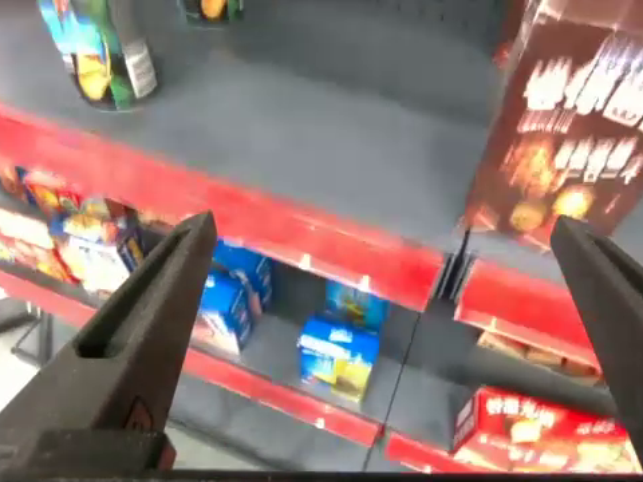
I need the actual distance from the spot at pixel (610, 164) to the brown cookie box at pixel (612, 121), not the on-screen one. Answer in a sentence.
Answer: I'd say 2.9 cm.
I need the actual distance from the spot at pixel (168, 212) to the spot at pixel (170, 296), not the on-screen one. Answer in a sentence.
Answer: I'd say 27.0 cm.
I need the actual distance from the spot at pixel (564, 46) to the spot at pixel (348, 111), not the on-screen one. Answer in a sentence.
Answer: I'd say 20.6 cm.
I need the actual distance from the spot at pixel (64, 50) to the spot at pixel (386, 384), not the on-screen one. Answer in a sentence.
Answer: I'd say 55.5 cm.
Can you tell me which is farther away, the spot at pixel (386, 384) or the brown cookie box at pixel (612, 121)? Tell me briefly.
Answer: Probably the spot at pixel (386, 384).
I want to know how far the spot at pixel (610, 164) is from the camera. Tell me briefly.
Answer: 23.6 cm from the camera.
